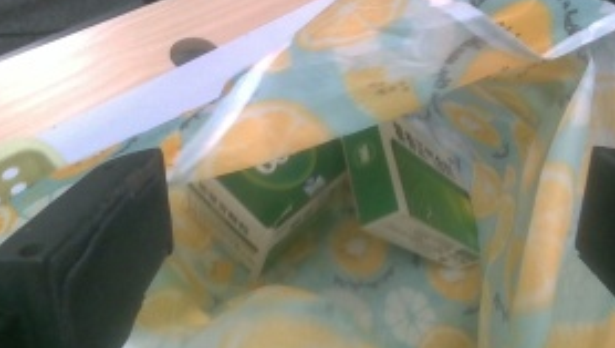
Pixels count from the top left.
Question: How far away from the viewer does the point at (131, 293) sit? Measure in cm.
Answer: 8.1 cm

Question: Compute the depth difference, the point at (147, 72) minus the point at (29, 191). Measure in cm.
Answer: 17.1 cm

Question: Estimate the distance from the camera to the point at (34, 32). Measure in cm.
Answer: 126.5 cm

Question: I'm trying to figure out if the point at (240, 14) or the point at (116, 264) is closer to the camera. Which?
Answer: the point at (116, 264)

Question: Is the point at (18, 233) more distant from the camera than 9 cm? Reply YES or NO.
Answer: NO

